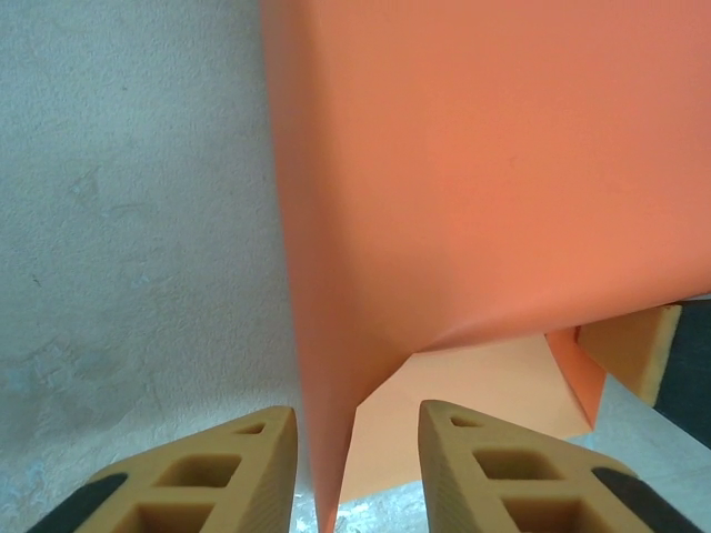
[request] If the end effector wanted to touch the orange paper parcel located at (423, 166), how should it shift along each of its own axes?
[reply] right by 0.5in, then up by 2.0in, then forward by 0.6in
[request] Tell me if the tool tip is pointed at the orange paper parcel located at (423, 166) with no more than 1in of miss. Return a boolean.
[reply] false
